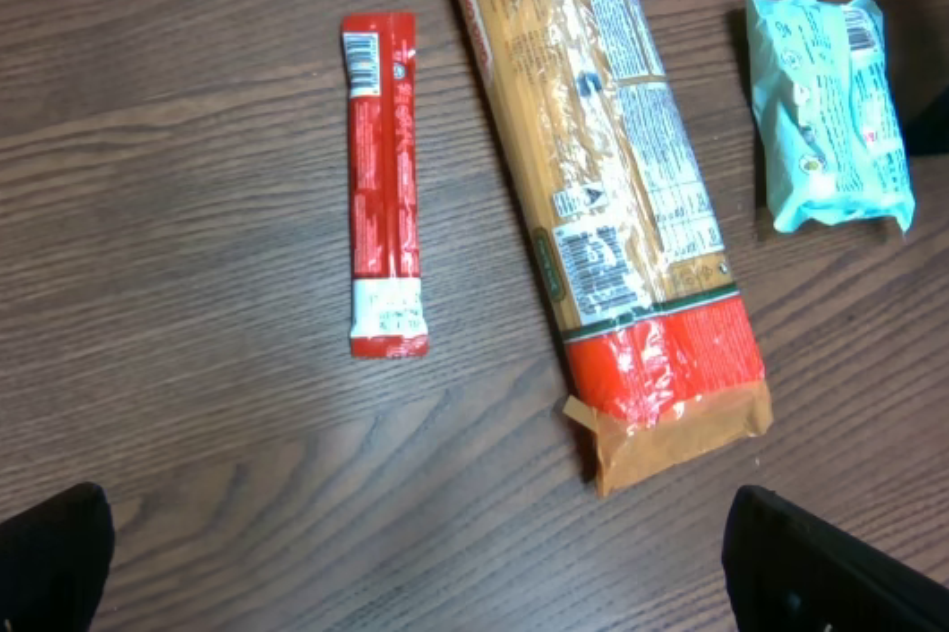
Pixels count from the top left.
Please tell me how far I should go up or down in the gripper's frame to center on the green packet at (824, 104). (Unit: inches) 1.6 inches up
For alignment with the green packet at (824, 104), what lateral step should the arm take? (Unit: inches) 7.7 inches right
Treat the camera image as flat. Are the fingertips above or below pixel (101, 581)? above
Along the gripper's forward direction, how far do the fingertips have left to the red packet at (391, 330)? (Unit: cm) 15.0 centimeters
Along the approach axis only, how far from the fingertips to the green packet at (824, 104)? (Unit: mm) 217 millimeters
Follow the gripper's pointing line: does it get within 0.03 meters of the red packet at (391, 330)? no
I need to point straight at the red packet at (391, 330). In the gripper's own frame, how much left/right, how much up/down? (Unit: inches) 0.3 inches left; 1.8 inches down
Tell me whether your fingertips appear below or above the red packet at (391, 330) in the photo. below
